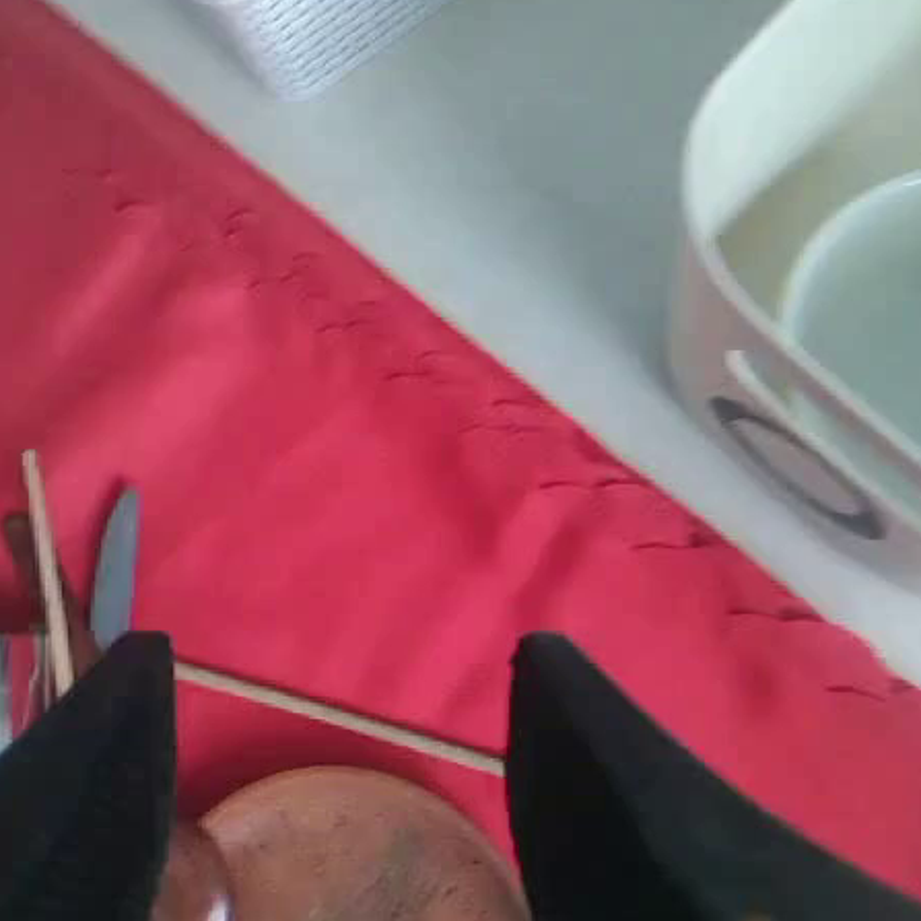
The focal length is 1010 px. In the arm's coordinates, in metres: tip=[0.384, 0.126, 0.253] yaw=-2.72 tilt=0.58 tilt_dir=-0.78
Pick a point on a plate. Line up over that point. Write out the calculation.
Plate: pixel (363, 878)
Spot straight below the gripper: (483, 638)
Error right in the image ≈ -0.041 m
Error up in the image ≈ -0.082 m
Image right, in the arm's axes = (cos(yaw), sin(yaw)) = (cos(-2.72), sin(-2.72)) = (-0.912, -0.409)
Image up, in the arm's axes = (-sin(yaw), cos(yaw)) = (0.409, -0.912)
Move = error right * image right + error up * image up = -0.041 * (-0.912, -0.409) + (-0.082) * (0.409, -0.912) = (0.004, 0.092) m
Goal = tip + move = (0.384, 0.126) + (0.004, 0.092) = (0.388, 0.218) m
Distance to move = sqrt(0.004^2 + 0.092^2) = 0.092 m
Lined up to begin with (within 0.02 m)? 0.092 >= 0.02, so no
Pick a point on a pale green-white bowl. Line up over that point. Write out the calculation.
Pale green-white bowl: pixel (909, 343)
Spot straight below the gripper: (483, 638)
Error right in the image ≈ 0.153 m
Error up in the image ≈ 0.110 m
Image right, in the arm's axes = (cos(yaw), sin(yaw)) = (cos(-2.72), sin(-2.72)) = (-0.912, -0.409)
Image up, in the arm's axes = (-sin(yaw), cos(yaw)) = (0.409, -0.912)
Move = error right * image right + error up * image up = 0.153 * (-0.912, -0.409) + 0.110 * (0.409, -0.912) = (-0.095, -0.163) m
Goal = tip + move = (0.384, 0.126) + (-0.095, -0.163) = (0.289, -0.037) m
Distance to move = sqrt((-0.095)^2 + (-0.163)^2) = 0.189 m
Lined up to begin with (within 0.02 m)? 0.189 >= 0.02, so no
